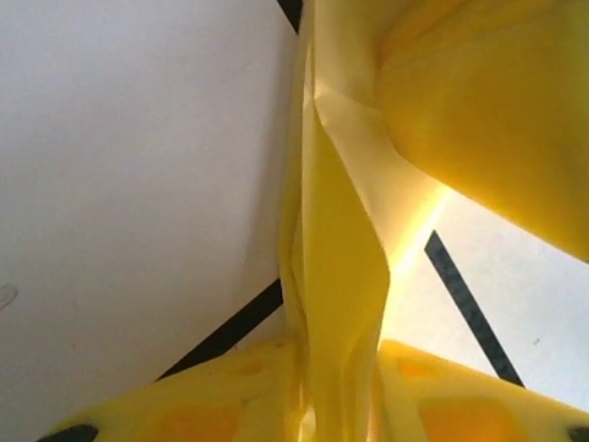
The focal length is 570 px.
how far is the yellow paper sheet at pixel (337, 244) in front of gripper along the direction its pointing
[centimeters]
approx. 0.7 cm
